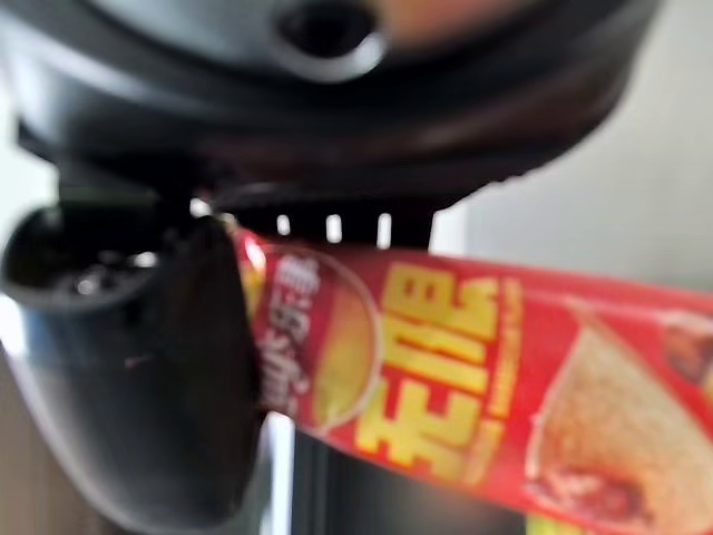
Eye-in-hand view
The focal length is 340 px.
Q1. is the point at x=266, y=237 nearer to camera compared to the point at x=113, y=139
A1. No.

Q2. Can you tell how far the point at x=676, y=336 is from the camera? No need to be exact. Tell me briefly.
A2. 8 cm from the camera.

Q3. Is the camera more than 20 cm away from the point at x=498, y=401?
A3. No.

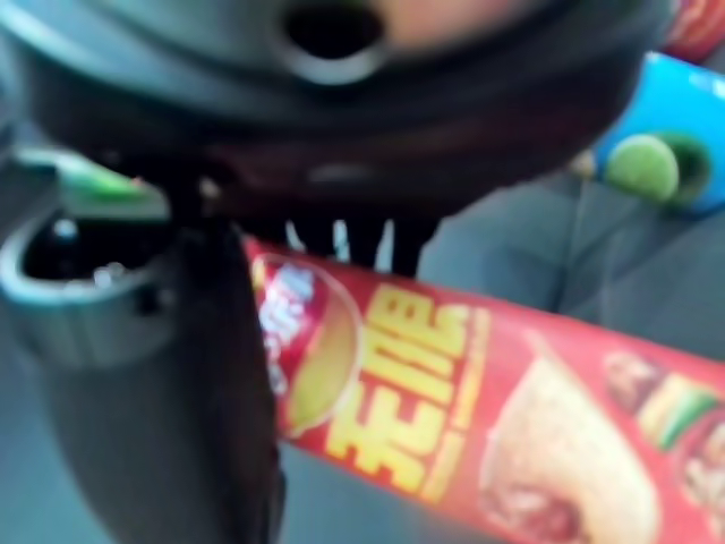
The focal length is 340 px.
Q4. is the point at x=531, y=227 nearer to camera compared to the point at x=192, y=104
A4. No.

Q5. Can you tell how far the point at x=671, y=508 is from the camera? No need to be exact. Tell me briefly.
A5. 7 cm from the camera.

Q6. Is the camera more than 6 cm away from the point at x=382, y=303?
A6. Yes.

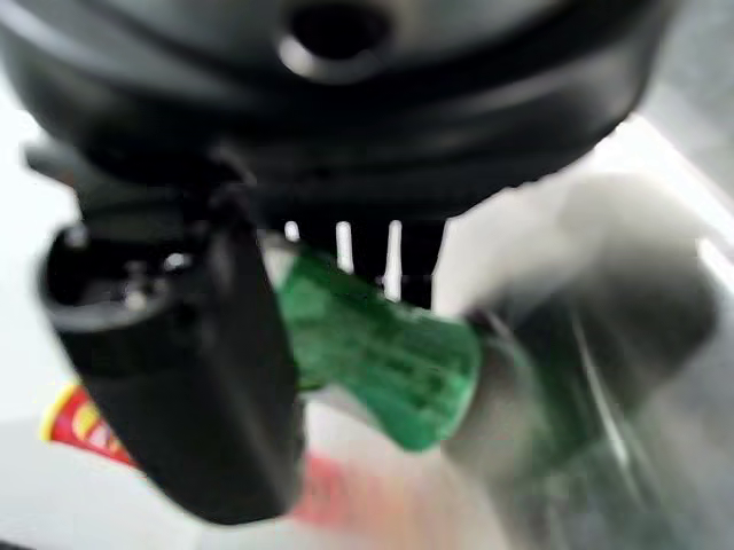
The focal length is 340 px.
Q7. Can you tell how far the point at x=477, y=435 is from the camera? No need to be exact. Tell me briefly.
A7. 10 cm from the camera.

Q8. Is the camera more than 9 cm away from the point at x=354, y=283?
A8. Yes.

